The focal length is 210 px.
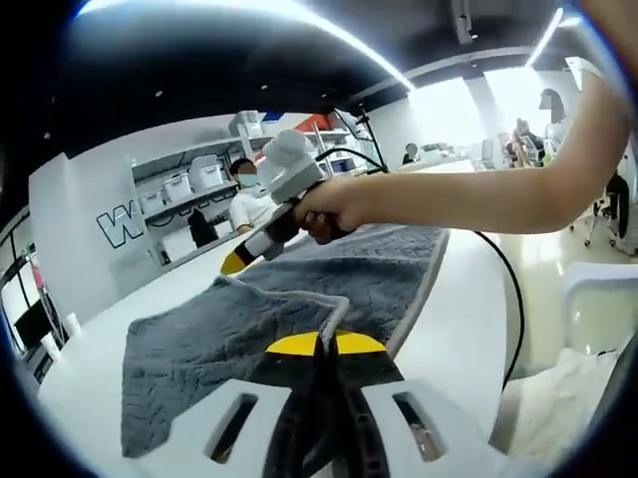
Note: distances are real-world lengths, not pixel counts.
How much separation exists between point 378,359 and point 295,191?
233 mm

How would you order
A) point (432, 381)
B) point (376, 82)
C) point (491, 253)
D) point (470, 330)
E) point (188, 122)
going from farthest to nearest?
point (376, 82)
point (188, 122)
point (491, 253)
point (470, 330)
point (432, 381)

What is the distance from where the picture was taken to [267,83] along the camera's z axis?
2.484m

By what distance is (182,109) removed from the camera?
6.506 feet

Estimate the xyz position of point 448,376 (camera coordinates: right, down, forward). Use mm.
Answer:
(78, 87, 95)

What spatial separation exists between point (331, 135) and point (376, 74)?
67.43 inches

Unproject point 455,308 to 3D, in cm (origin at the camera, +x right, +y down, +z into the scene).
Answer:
(11.3, 5.9, 15.0)

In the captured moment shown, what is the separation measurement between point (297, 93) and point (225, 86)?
144.9 cm

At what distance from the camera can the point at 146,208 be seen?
5.246 ft

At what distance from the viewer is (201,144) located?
6.575 ft

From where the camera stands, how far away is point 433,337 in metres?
0.132

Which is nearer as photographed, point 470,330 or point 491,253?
point 470,330

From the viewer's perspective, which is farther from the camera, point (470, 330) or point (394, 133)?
point (394, 133)

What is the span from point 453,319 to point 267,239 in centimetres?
22.7

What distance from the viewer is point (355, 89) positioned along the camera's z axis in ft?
12.192

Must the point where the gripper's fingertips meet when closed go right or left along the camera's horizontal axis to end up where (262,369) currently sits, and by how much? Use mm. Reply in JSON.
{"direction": "left", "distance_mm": 22}

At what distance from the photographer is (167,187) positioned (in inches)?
65.15

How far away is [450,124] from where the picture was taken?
3.820 m

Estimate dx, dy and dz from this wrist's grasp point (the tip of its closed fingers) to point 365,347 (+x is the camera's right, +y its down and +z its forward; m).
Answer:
(0.023, 0.002, -0.033)

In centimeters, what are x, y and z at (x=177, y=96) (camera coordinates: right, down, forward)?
(-179.6, -176.4, 169.7)

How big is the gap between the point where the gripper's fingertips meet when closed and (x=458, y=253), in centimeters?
20.2

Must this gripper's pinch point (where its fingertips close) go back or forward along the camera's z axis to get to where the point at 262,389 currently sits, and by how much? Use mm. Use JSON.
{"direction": "back", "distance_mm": 67}

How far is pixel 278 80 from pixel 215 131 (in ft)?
4.080

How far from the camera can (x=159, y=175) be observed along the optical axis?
198.6cm

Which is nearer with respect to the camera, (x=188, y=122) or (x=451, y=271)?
(x=451, y=271)

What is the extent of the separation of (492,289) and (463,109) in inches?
216.59

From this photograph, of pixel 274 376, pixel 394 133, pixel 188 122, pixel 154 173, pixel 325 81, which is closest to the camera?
pixel 274 376
